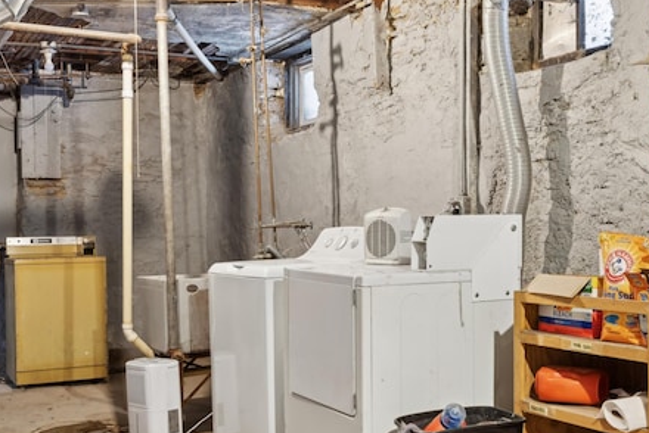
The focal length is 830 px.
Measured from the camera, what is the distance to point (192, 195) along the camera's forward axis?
705 centimetres

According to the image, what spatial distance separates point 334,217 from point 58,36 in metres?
2.40

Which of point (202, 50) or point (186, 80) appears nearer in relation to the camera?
point (202, 50)

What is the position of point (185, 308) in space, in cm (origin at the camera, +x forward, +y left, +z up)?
(466, 78, -52)

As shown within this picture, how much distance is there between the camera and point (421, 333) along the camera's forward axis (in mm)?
2897

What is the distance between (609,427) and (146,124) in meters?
5.45

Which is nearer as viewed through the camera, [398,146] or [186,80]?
[398,146]

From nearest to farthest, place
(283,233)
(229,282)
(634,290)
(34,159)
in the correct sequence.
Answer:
1. (634,290)
2. (229,282)
3. (283,233)
4. (34,159)

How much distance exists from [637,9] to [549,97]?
0.51m

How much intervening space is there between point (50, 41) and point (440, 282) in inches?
154

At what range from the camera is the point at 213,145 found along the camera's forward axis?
22.1ft

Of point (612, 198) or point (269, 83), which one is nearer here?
point (612, 198)

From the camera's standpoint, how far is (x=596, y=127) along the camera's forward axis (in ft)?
9.84

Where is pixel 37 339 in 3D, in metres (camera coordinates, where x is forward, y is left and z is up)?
(5.88, 2.01, -0.86)

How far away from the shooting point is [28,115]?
6.67 meters

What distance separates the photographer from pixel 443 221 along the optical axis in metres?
2.97

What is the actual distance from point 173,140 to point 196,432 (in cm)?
318

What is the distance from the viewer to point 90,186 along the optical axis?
22.6ft

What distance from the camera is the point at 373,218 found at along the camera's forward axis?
344 centimetres

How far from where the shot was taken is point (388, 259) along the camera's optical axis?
333 centimetres

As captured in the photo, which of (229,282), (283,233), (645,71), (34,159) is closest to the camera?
(645,71)

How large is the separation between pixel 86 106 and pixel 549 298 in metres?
5.21

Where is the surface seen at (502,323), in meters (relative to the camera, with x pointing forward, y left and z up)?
(3.06, -0.66, -0.40)
